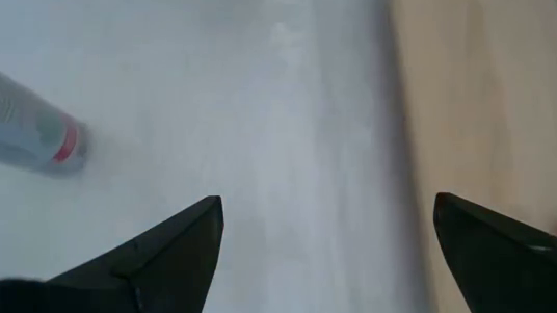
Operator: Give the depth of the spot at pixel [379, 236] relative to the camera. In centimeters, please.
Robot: 33.4 centimeters.
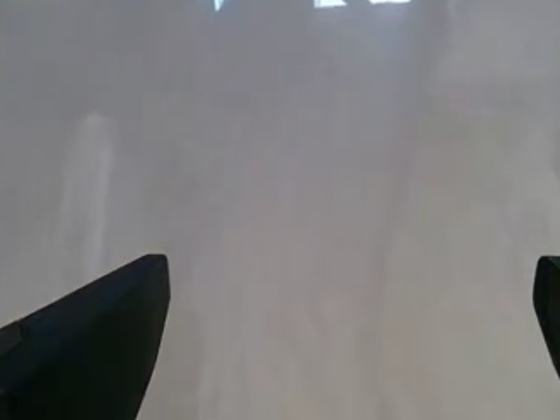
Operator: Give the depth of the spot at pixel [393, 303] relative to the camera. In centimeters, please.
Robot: 22.6 centimeters.
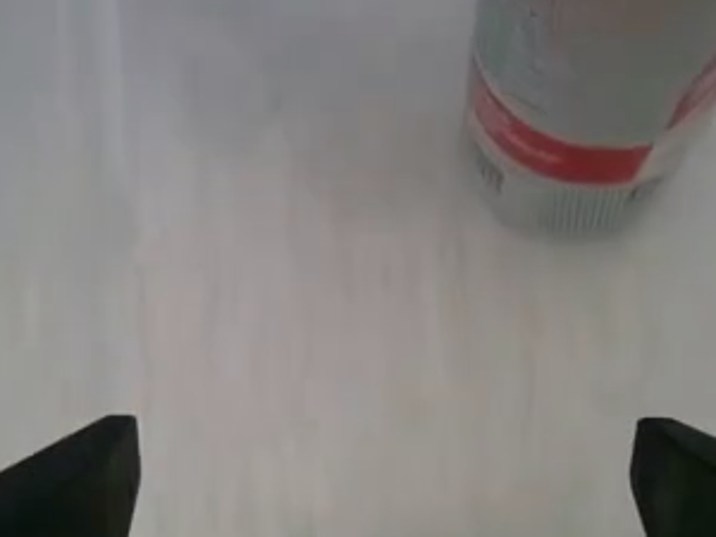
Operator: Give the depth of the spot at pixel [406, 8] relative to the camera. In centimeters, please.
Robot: 23.7 centimeters.
